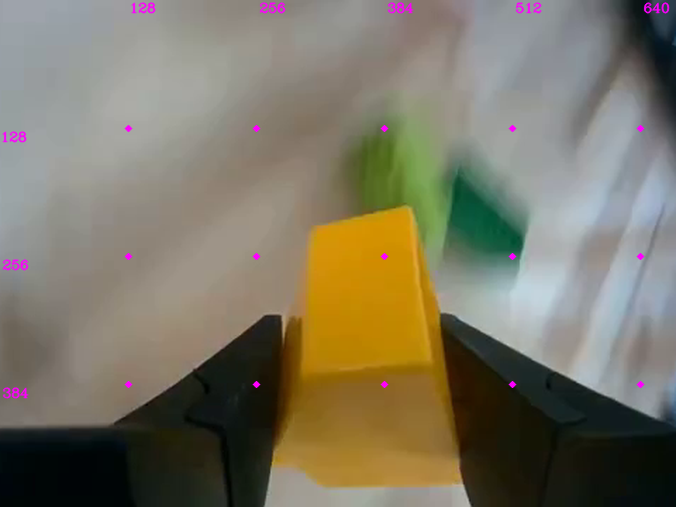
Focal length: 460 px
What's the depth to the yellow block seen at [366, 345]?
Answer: 78 millimeters.
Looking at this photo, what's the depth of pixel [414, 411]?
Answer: 83 millimeters.
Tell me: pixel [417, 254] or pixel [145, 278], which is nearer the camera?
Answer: Pixel [417, 254].
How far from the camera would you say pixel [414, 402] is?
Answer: 81 millimeters.
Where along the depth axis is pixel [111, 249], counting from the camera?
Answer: 149 millimeters.
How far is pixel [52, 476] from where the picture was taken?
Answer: 35 millimeters.
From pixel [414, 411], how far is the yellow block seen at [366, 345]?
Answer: 16 millimeters.
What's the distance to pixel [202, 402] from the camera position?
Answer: 64 millimeters.
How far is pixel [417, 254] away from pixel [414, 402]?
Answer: 28 millimeters.
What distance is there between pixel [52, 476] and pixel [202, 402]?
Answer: 30 millimeters.
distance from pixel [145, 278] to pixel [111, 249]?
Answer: 14 millimeters.
